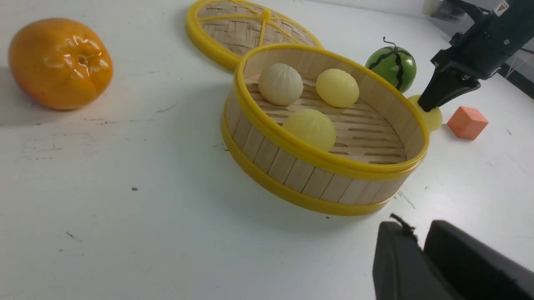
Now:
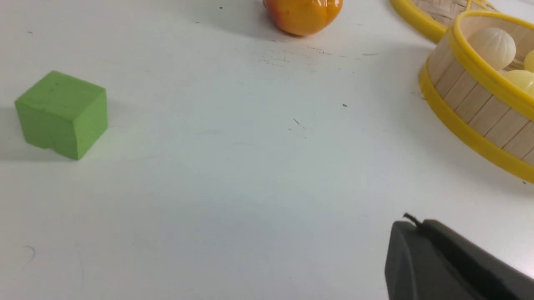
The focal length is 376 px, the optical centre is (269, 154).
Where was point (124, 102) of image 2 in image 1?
out of view
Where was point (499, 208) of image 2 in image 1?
[305, 260]
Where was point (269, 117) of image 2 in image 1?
[31, 243]
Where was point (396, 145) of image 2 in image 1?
[197, 223]
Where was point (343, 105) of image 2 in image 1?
[133, 189]
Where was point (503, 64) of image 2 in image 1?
[293, 99]
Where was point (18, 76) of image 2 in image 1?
out of view
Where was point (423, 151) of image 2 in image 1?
[227, 219]
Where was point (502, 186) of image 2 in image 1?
[307, 231]
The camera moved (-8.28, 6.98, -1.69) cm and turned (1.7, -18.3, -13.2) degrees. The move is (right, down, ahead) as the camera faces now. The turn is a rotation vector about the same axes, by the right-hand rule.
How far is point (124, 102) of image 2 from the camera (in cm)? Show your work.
In image 1: out of view, so can't triangulate
Depth: about 27.5 cm
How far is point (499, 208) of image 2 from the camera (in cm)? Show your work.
In image 1: (305, 260)
Lens distortion: small
Corrected for the turn = (305, 260) rotated by (-1.7, 18.3, 13.2) degrees = (404, 301)
Parallax in x = 404 - 499 = -95 px
Pixels from centre = 404 - 269 = 135 px
Depth = (focal length * move right - pixels from centre * move ahead) / parallax = (376 * (-8.28) - 135 * (-1.69)) / (-95) = (-3113.28 - (-228.15)) / (-95) = -2885.13 / (-95) = 30.4 cm
